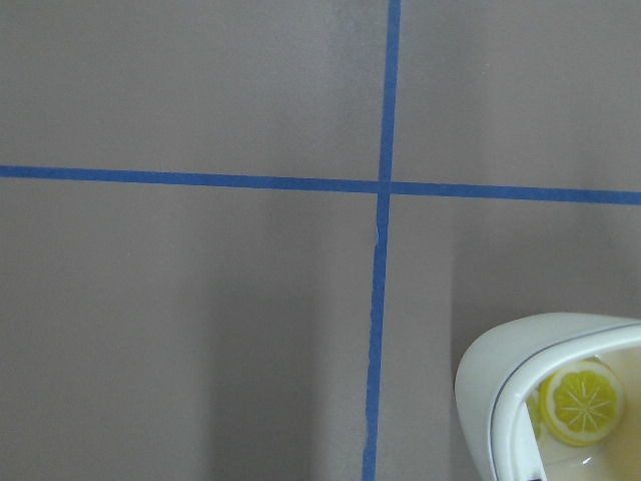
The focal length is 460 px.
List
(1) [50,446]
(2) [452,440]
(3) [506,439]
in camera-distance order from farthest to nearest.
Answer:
(1) [50,446] > (2) [452,440] > (3) [506,439]

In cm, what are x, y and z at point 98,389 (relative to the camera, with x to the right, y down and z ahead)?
(-18.4, 12.4, 38.2)

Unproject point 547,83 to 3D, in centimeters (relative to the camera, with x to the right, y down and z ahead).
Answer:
(18.0, -12.4, 36.9)

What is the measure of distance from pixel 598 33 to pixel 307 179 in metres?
0.259

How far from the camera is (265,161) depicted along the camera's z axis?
0.383 meters

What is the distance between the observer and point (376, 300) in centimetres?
36.8

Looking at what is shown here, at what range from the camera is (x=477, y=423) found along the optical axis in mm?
262

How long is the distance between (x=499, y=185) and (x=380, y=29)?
0.528ft

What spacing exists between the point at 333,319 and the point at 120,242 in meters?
0.189

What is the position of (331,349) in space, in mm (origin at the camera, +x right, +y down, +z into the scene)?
(7, 88, 368)

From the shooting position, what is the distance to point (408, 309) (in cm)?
36.5

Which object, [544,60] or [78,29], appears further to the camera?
[78,29]

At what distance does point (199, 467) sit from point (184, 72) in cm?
32.6

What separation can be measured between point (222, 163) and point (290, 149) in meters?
0.058

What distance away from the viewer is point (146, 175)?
0.391m

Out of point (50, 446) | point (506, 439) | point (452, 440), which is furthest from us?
point (50, 446)

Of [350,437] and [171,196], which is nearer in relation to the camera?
[350,437]

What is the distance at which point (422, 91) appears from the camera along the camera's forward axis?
376mm

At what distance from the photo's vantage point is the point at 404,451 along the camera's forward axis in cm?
35.8

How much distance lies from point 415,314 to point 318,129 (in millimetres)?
168

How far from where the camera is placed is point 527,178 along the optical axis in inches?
14.36

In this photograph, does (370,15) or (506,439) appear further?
(370,15)

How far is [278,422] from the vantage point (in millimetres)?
367
